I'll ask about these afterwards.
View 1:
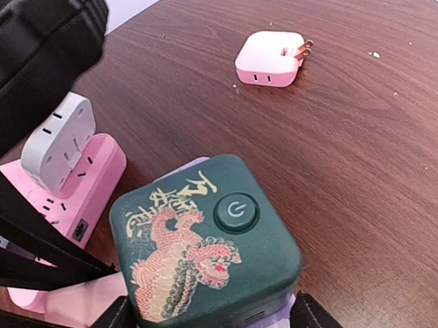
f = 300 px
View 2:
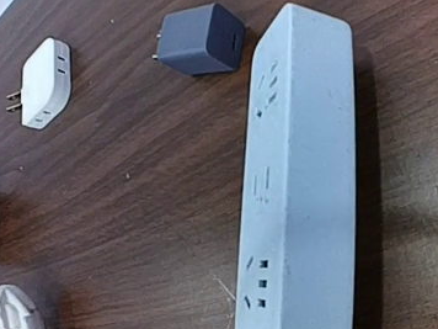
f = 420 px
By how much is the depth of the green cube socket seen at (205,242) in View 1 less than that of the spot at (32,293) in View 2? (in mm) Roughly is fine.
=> 206mm
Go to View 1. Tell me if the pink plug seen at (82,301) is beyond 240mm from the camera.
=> no
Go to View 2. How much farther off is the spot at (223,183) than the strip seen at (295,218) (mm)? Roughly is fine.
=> 79mm
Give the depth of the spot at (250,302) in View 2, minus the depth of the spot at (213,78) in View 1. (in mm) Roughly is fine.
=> -146mm
